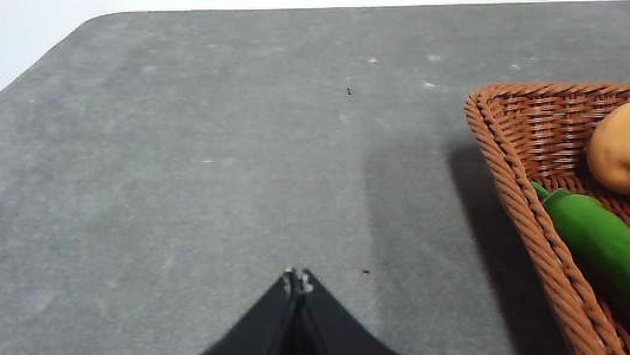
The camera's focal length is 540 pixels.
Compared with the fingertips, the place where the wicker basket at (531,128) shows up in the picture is higher.
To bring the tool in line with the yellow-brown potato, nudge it right.
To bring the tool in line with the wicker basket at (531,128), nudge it right.
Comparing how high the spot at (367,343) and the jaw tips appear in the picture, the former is lower.
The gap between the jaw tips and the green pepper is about 18.7cm.
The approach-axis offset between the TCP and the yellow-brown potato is 17.7cm.
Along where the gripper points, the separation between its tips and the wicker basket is 23.1cm.
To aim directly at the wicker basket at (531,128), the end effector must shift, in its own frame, down.
